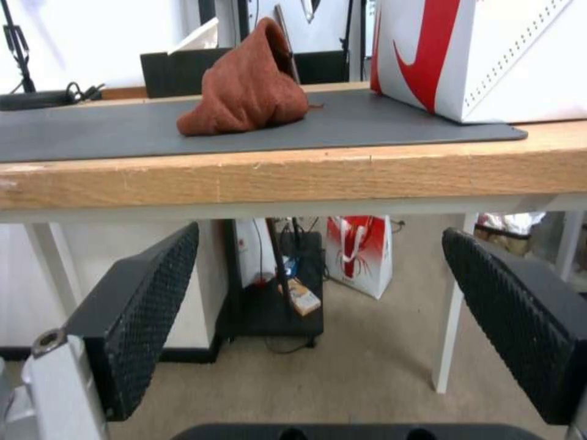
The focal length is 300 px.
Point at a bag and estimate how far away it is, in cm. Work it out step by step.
Position in the image: (358, 239)
Edge pixels: (325, 257), (391, 257)
Size in pixels = 391 − 325 = 66 px
Real size ≈ 32.4 cm
Distance = focal length × real size / size in pixels = 300 × 32.4 / 66 = 147.3 cm
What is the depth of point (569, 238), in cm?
131.2
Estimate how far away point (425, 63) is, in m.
0.28
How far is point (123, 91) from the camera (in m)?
0.82
